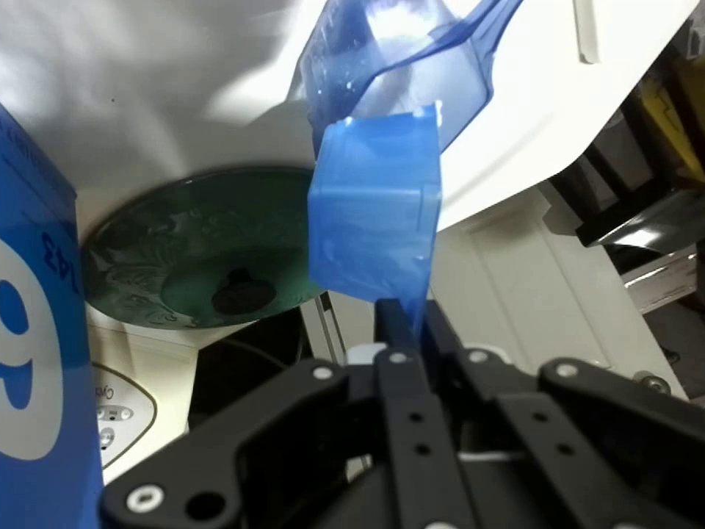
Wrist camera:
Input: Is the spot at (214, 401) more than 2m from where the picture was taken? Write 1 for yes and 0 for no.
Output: 1
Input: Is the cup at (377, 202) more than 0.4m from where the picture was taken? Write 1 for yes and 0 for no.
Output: 0
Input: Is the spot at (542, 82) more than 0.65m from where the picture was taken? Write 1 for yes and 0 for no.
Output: 0
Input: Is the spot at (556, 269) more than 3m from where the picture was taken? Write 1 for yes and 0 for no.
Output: 0
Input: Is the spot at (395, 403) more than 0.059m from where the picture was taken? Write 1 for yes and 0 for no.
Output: 1
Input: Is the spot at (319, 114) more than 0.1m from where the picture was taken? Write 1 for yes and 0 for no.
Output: 1
